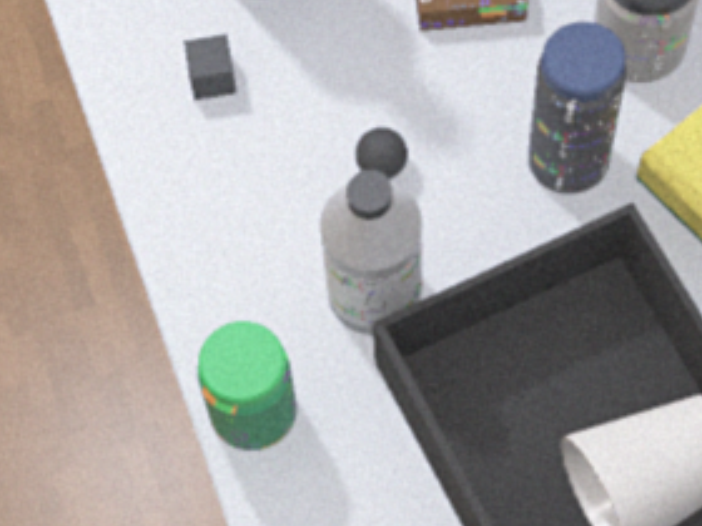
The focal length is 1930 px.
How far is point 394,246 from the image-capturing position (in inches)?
50.60

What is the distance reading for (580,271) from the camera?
139.7cm

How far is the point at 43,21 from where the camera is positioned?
2474 millimetres

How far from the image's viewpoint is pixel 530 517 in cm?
132.8

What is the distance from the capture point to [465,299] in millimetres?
1339

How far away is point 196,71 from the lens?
1.450 metres
